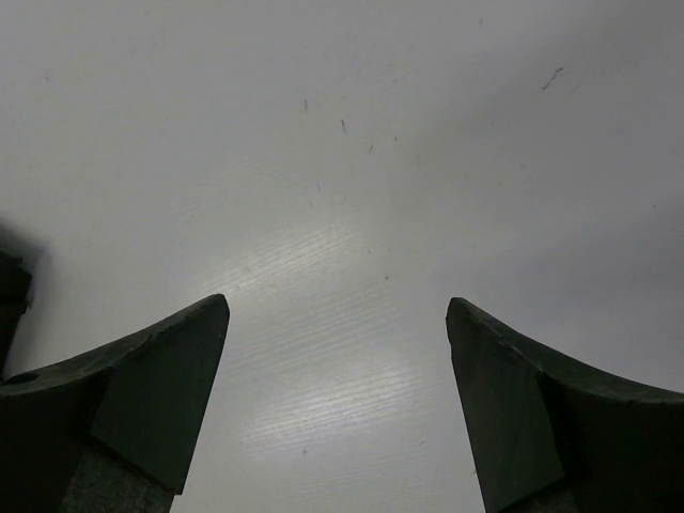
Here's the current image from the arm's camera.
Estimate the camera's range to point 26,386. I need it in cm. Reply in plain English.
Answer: The range from the camera to point 26,386 is 7.0 cm.
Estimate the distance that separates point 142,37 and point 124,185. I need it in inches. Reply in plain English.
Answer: From point 142,37 to point 124,185 it is 5.3 in.
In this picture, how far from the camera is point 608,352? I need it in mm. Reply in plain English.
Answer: The camera is separated from point 608,352 by 283 mm.
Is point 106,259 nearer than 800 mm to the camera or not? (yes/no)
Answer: Yes.
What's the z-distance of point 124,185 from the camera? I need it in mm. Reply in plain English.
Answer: Point 124,185 appears at a camera distance of 387 mm.
